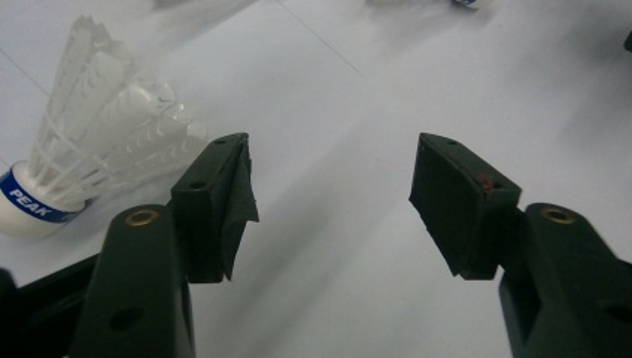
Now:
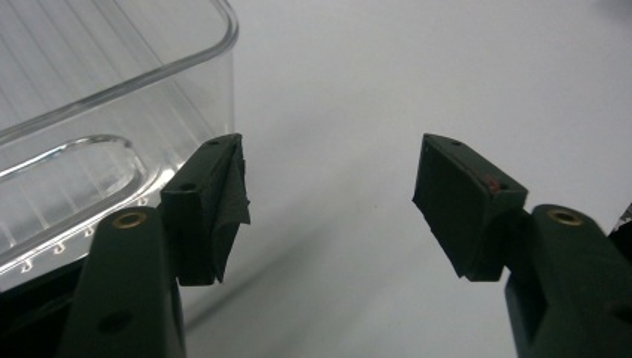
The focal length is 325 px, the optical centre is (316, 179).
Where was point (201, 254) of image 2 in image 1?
on the gripper
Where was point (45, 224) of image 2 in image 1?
out of view
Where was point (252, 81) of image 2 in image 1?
out of view
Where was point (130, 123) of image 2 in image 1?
out of view
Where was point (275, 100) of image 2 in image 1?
out of view
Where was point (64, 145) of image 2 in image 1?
out of view
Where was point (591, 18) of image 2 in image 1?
[554, 153]
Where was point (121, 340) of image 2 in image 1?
on the gripper
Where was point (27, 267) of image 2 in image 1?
out of view
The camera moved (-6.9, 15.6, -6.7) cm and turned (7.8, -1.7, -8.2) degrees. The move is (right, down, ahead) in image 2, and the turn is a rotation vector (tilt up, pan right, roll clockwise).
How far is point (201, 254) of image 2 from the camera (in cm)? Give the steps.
In image 1: it moves with the camera, so can't triangulate
Estimated depth ≈ 7.9 cm
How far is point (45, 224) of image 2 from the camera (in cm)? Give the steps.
In image 1: out of view, so can't triangulate
Estimated depth ≈ 12.3 cm
